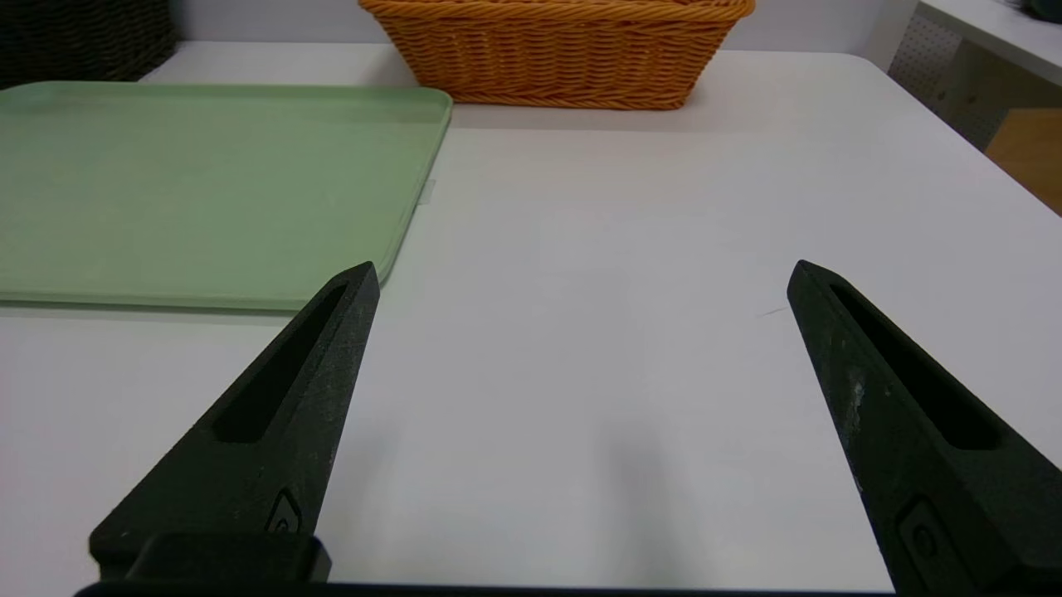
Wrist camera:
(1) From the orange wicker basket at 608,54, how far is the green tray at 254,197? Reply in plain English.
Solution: The distance is about 10.7 inches.
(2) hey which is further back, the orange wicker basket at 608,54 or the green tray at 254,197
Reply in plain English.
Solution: I think the orange wicker basket.
